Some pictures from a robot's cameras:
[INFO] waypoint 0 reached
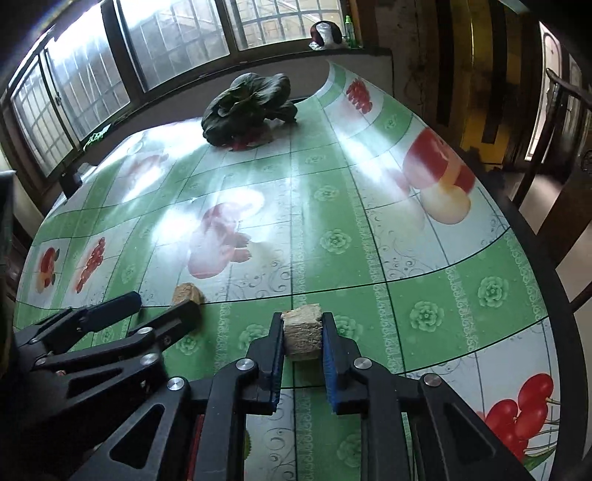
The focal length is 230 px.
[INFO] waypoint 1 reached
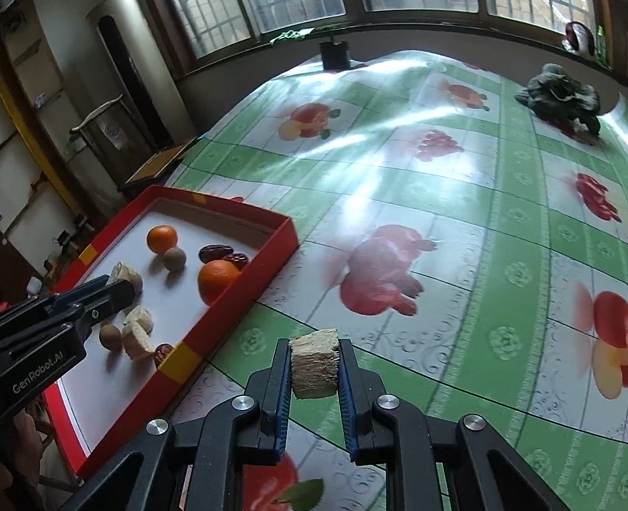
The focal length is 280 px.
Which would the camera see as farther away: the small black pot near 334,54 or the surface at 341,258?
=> the small black pot near 334,54
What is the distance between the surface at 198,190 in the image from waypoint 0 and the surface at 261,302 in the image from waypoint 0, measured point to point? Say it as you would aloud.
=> seven inches
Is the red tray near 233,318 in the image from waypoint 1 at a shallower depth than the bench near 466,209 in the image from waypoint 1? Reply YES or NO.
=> YES
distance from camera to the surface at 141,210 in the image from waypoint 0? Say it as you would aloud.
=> ten inches
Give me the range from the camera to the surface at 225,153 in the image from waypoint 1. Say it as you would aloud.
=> fifteen inches
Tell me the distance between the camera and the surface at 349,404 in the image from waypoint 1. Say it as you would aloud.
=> three inches
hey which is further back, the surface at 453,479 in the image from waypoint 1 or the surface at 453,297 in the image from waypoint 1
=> the surface at 453,297 in the image from waypoint 1
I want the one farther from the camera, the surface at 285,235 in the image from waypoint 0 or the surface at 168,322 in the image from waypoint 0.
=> the surface at 285,235 in the image from waypoint 0
